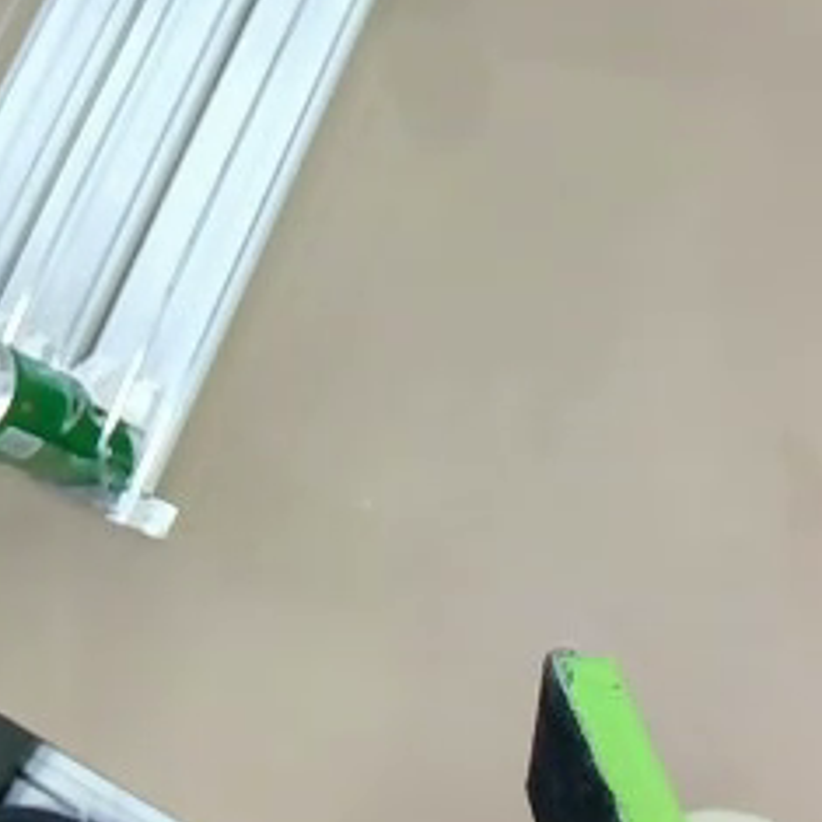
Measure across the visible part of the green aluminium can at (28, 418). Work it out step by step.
Actual span ≈ 4.5 cm
Endpoints: (13, 459), (48, 368)
Span in the image = √((48 - 13)² + (459 - 368)²) = 97 px
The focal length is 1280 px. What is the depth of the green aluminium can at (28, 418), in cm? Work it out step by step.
Distance from the camera = focal length · actual span / span in the image = 1280 · 4.5 / 97 = 59.4 cm
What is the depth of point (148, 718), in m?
0.621
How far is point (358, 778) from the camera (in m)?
0.570
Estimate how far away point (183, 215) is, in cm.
70.1
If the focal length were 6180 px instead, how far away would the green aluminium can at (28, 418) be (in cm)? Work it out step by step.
Distance from the camera = focal length · actual span / span in the image = 6180 · 4.5 / 97 = 286.7 cm
